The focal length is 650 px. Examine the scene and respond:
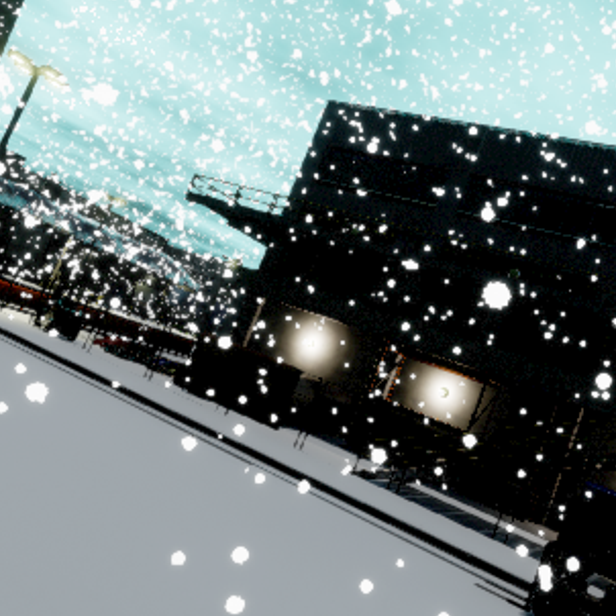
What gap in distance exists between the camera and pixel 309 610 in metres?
7.94

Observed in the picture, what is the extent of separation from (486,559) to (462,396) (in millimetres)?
13307

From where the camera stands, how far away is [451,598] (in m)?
10.3

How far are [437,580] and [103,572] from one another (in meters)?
6.16

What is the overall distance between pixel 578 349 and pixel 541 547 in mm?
8582

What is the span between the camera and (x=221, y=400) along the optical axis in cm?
2111

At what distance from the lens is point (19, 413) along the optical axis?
1328 centimetres

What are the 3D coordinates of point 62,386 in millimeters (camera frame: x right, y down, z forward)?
(-5845, 1985, 17691)

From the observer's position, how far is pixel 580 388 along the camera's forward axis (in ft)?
71.9

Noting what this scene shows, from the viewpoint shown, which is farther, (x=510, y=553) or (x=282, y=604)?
(x=510, y=553)

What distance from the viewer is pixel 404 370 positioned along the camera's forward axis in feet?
89.9

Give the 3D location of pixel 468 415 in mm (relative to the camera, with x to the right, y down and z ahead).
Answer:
(6538, 4315, 25317)

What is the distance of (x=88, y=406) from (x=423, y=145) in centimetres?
1984

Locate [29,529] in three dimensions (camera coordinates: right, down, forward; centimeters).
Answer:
(-294, 245, 786)

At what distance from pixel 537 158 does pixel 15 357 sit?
2048 centimetres

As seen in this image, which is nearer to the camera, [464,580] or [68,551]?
[68,551]

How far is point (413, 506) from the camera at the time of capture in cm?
1615

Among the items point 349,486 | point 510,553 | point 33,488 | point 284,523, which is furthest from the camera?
point 349,486

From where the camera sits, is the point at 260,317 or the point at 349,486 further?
the point at 260,317

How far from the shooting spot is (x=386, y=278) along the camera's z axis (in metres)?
29.1

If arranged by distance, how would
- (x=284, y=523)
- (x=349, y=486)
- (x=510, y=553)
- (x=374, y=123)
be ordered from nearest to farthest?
(x=284, y=523)
(x=510, y=553)
(x=349, y=486)
(x=374, y=123)

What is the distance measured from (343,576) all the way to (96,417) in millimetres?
7686

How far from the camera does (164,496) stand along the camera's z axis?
35.6 feet
